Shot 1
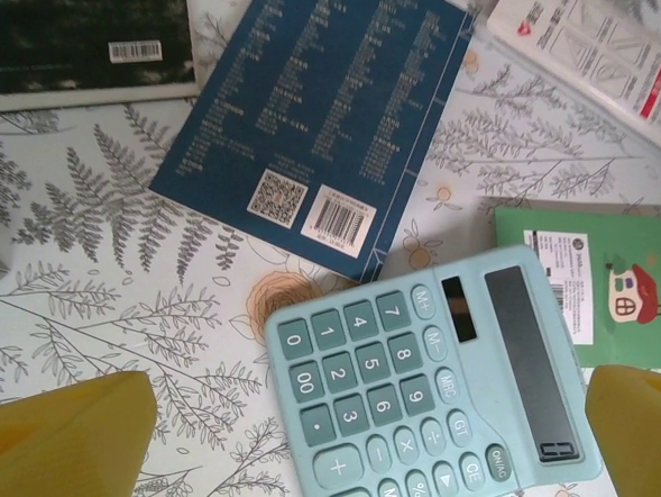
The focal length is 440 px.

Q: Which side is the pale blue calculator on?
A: right
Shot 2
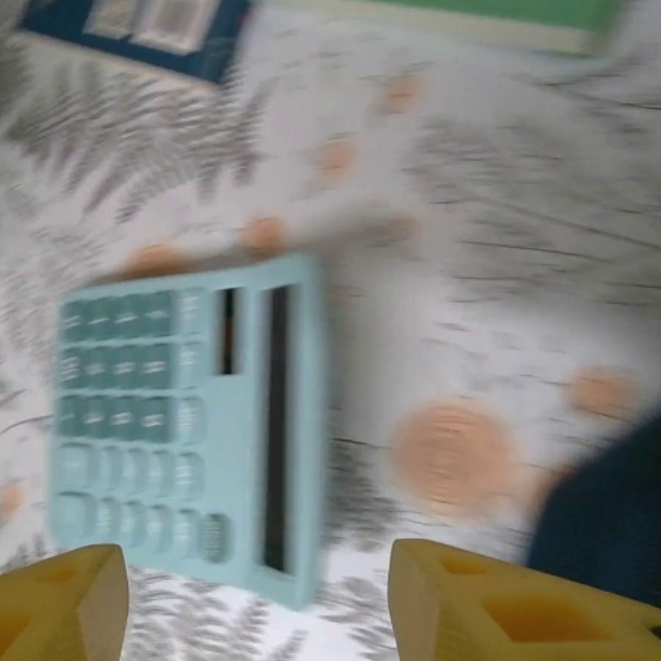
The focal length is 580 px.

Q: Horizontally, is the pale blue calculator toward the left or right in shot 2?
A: left
